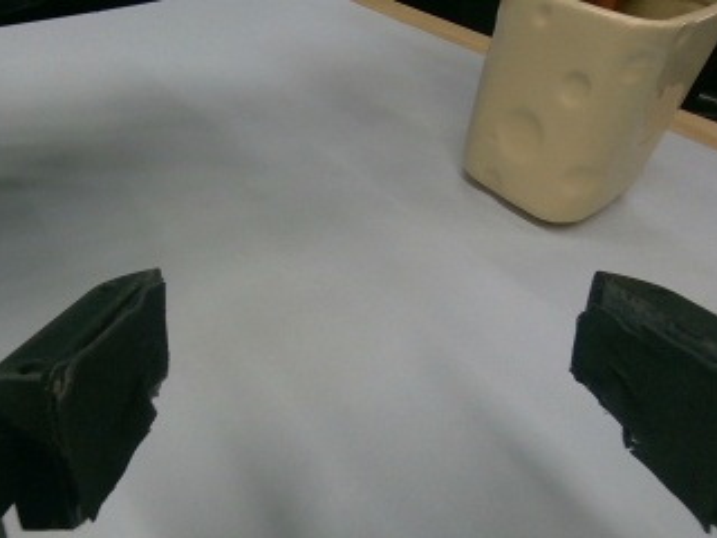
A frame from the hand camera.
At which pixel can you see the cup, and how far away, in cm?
(x=574, y=110), 23.2 cm

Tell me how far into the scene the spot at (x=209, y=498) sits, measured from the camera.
roughly 16.1 cm

